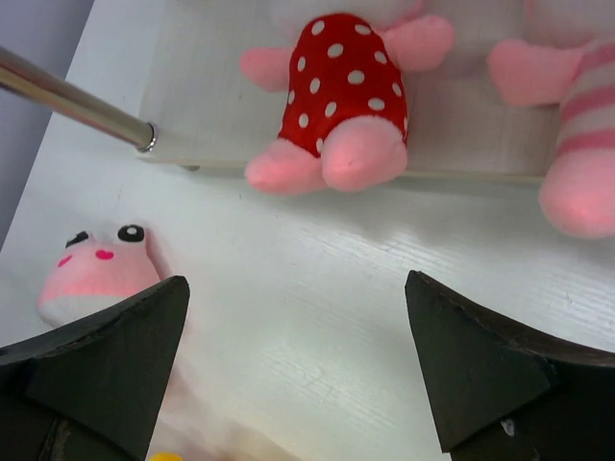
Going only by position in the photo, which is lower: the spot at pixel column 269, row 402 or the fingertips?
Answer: The spot at pixel column 269, row 402 is lower in the photo.
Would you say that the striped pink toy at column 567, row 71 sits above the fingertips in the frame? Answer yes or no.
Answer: Yes.
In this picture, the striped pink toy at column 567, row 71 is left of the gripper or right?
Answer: Going by the photo, right.
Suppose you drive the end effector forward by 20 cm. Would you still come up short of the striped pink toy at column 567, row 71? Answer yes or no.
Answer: no
